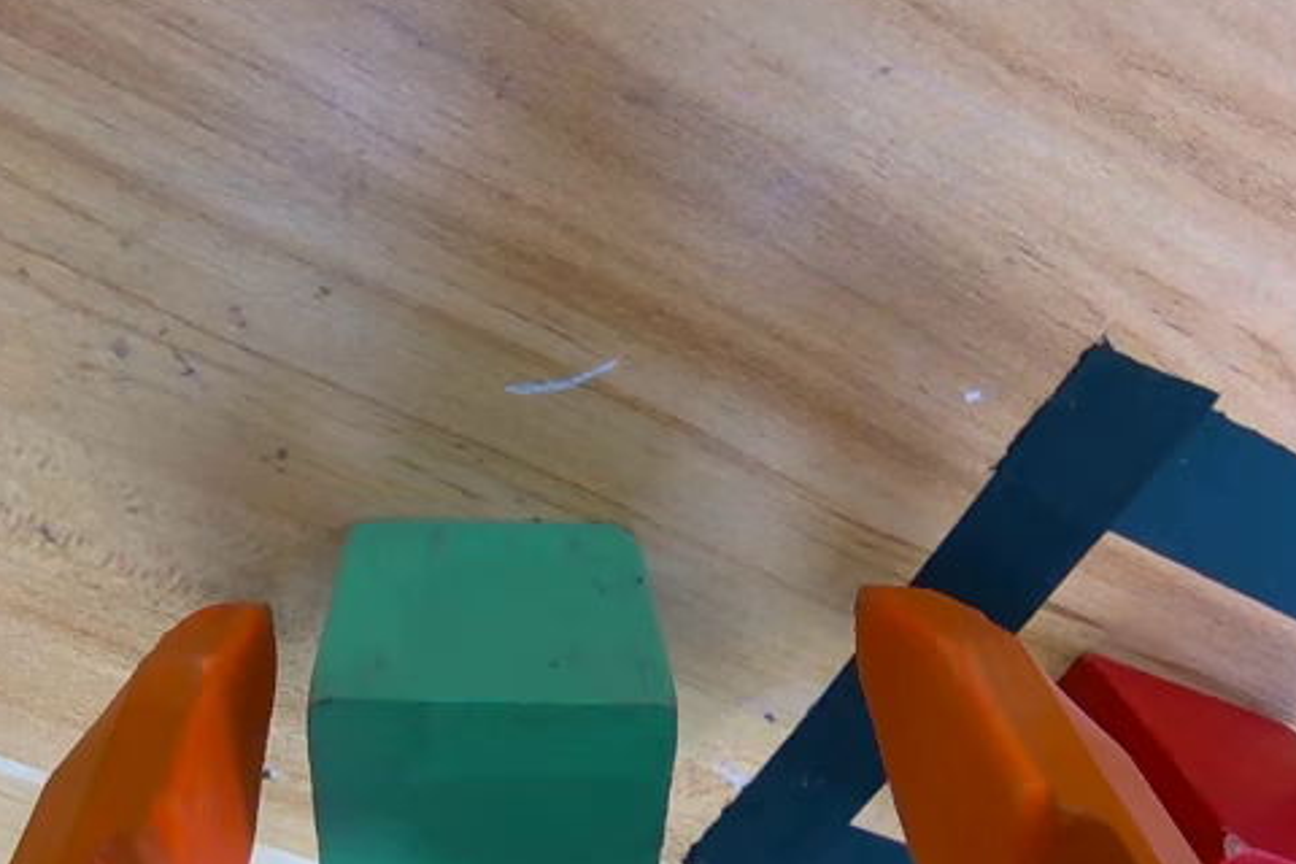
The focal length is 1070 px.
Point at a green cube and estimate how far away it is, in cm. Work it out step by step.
Location: (495, 716)
Edges: (308, 738), (674, 705)
Span in the image = √((674 − 308)² + (738 − 705)²) = 367 px
Actual span ≈ 3.9 cm
Distance from the camera = focal length × actual span ÷ span in the image = 1070 × 3.9 ÷ 367 = 11.4 cm
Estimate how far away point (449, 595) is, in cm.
12.7
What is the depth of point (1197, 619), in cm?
15.6
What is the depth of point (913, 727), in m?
0.122
